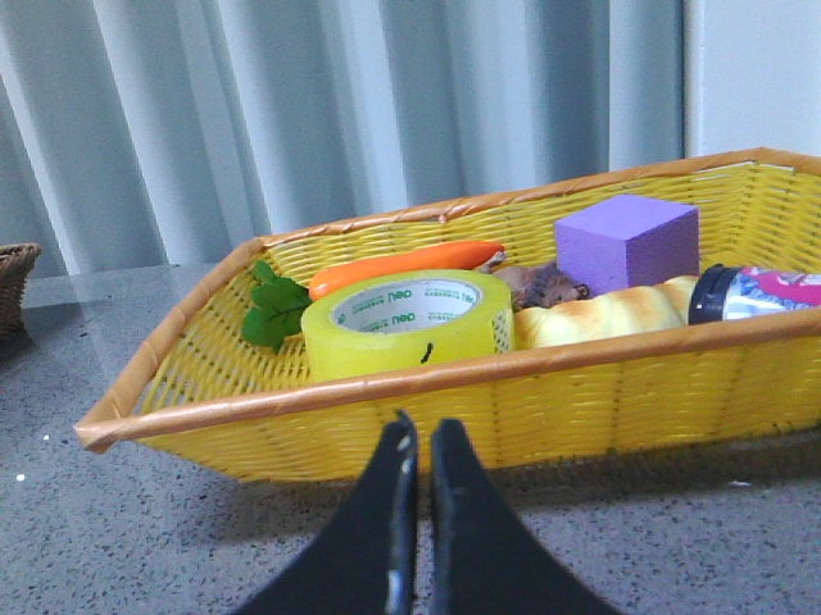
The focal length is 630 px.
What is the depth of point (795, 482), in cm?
24.2
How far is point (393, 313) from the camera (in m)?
0.372
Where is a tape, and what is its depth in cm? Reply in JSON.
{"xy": [357, 336], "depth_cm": 29.5}
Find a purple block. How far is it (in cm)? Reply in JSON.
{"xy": [631, 240], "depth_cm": 35.5}
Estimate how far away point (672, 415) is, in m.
0.243
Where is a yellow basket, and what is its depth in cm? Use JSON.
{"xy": [226, 404], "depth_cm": 22.6}
